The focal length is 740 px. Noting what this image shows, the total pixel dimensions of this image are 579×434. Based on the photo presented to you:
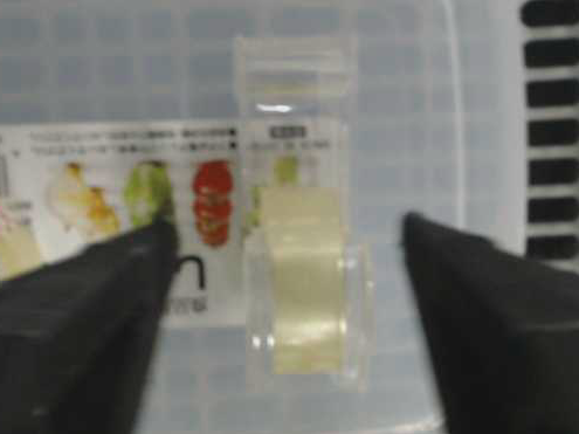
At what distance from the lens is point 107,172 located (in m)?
0.19

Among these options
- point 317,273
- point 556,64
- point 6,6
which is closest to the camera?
point 317,273

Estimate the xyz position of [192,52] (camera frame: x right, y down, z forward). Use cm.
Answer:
(-3.2, -5.4, 24.3)

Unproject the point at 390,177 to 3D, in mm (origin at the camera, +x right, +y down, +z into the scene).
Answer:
(35, -14, 259)

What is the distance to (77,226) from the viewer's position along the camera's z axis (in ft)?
0.62

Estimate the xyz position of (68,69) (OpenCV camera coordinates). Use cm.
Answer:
(-7.1, -4.7, 24.0)

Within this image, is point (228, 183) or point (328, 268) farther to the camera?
point (228, 183)

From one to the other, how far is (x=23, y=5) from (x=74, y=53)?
0.02 metres

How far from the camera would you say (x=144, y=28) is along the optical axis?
9.44 inches

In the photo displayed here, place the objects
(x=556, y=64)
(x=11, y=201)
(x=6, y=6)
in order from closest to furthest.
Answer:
(x=11, y=201) < (x=6, y=6) < (x=556, y=64)

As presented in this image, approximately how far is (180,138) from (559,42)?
6.27 inches

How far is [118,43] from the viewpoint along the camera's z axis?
0.787 ft

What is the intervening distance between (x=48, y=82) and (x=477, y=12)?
0.445 ft

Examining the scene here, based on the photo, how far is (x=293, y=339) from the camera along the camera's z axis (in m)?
0.16

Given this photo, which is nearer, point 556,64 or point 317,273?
point 317,273

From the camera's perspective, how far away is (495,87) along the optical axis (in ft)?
0.62

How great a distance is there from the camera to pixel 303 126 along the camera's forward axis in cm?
18.9

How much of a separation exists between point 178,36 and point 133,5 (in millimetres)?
17

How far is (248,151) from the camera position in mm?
189

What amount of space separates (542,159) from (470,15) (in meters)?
0.10

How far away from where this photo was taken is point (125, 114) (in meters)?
0.24

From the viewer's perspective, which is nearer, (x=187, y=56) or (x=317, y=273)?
(x=317, y=273)
